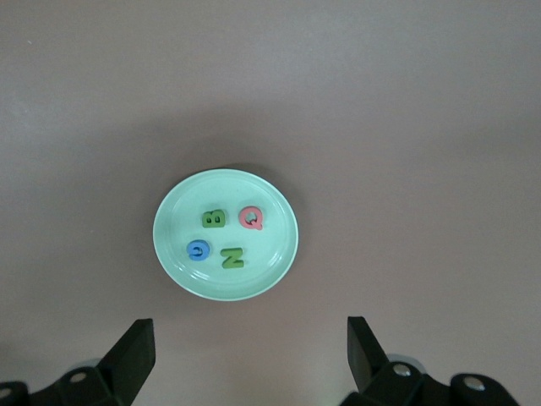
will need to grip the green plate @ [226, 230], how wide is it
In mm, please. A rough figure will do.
197 millimetres.

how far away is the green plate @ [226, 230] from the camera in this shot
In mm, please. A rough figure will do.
468 millimetres.

